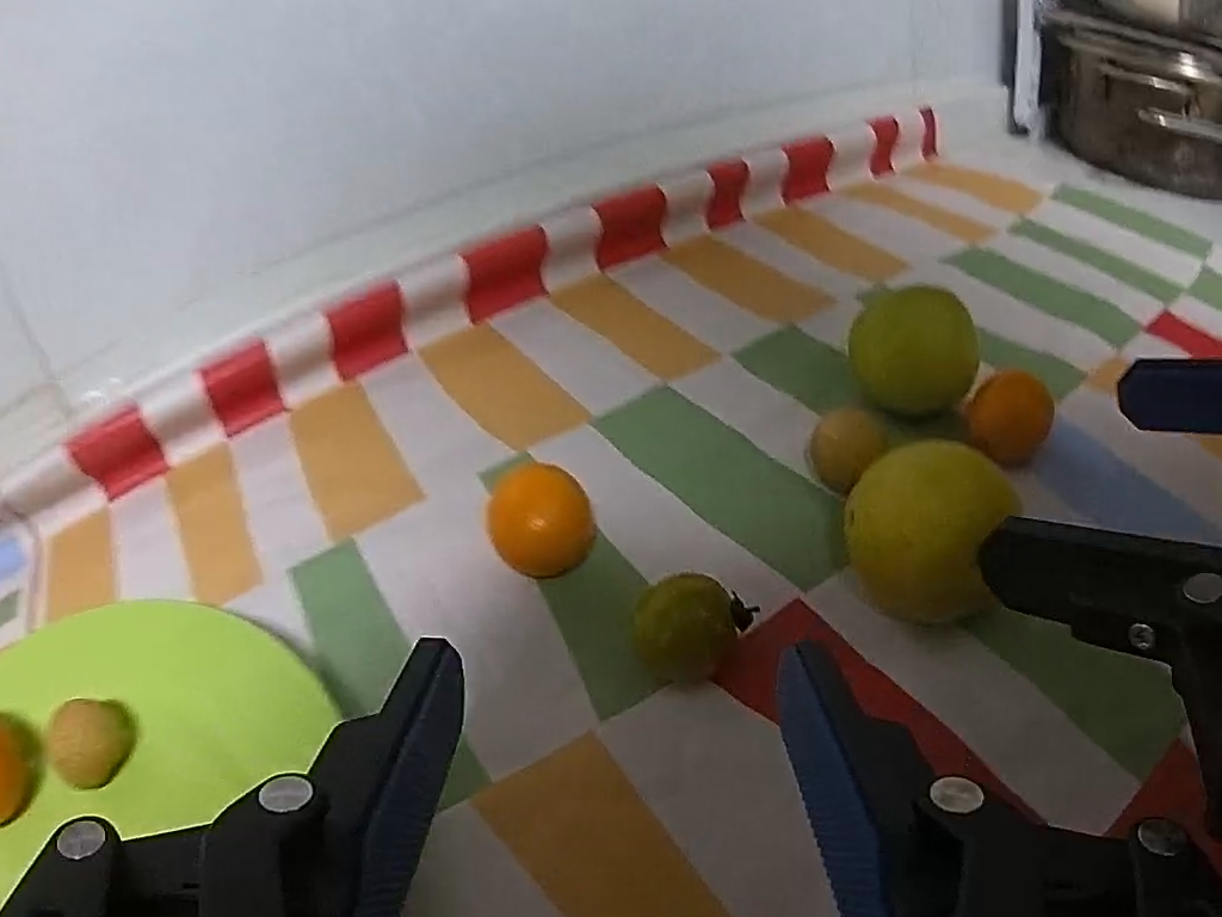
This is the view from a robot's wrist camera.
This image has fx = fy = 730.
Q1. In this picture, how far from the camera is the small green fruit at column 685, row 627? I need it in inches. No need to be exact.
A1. 7 inches

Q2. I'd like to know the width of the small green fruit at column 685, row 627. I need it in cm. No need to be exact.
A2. 3 centimeters

